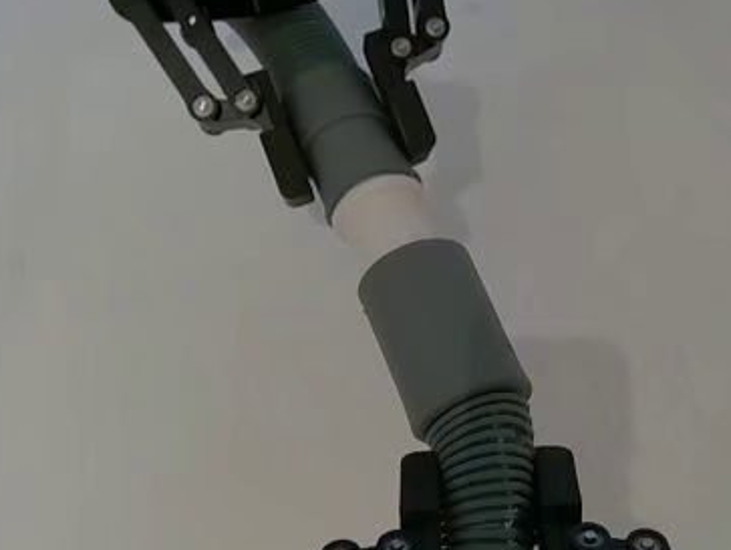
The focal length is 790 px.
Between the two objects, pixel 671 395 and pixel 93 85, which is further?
pixel 93 85

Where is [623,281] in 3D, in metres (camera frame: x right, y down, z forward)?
(0.117, 0.003, 0.351)

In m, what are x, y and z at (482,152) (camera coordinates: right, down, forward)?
(0.058, -0.061, 0.390)

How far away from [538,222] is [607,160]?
0.175ft

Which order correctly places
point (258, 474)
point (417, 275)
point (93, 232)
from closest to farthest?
point (417, 275), point (258, 474), point (93, 232)

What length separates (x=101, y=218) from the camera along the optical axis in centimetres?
35.4

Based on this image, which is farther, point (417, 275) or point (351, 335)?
point (351, 335)

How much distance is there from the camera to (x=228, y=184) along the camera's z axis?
0.366 metres

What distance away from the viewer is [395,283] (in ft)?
0.572

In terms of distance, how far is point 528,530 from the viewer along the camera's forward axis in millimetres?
150

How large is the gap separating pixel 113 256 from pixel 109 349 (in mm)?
46

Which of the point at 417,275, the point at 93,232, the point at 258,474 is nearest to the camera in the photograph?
the point at 417,275

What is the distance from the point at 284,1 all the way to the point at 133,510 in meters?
0.173

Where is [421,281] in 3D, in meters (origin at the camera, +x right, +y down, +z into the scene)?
(0.013, 0.001, 0.172)

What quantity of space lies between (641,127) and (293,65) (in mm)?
250

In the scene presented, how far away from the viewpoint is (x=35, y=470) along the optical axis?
28.0cm

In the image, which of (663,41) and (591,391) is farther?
(663,41)

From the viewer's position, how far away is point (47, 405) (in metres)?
0.297

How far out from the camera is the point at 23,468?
281mm

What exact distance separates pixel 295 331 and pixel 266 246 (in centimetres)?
4.4

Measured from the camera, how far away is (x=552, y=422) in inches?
12.45

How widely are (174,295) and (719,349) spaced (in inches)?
9.18

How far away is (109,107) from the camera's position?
39.1cm
